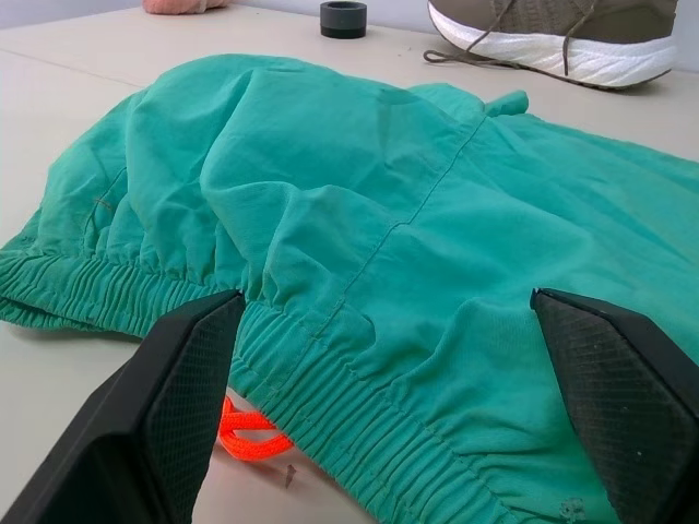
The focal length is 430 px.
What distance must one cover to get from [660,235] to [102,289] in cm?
21.7

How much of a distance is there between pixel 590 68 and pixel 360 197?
1.274ft

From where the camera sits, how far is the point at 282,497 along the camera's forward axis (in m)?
0.114

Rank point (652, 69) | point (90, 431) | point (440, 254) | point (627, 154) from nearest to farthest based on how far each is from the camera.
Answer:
point (90, 431) < point (440, 254) < point (627, 154) < point (652, 69)

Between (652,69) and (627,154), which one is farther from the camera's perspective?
(652,69)

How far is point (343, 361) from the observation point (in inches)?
4.37

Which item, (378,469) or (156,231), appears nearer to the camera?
(378,469)

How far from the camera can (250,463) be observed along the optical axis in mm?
120

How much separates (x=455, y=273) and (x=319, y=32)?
0.559 metres

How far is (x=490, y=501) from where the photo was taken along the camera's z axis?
0.298ft

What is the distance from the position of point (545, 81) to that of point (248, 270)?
0.434 meters

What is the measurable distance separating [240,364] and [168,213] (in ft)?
0.217

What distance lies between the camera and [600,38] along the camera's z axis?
0.405 m

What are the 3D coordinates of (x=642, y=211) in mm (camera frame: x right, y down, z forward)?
(139, -24, 198)

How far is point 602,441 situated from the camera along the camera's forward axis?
0.075 m

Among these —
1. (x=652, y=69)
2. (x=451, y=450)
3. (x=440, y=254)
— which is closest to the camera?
(x=451, y=450)

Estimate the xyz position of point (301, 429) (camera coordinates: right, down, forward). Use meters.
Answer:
(-0.011, 0.042, 0.108)

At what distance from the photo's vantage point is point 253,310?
120 mm

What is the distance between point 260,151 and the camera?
0.165m

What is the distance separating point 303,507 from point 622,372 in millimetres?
85

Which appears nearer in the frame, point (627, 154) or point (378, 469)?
point (378, 469)

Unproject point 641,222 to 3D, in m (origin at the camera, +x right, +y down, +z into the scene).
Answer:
(0.124, -0.017, 0.177)

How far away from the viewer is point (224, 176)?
0.480ft
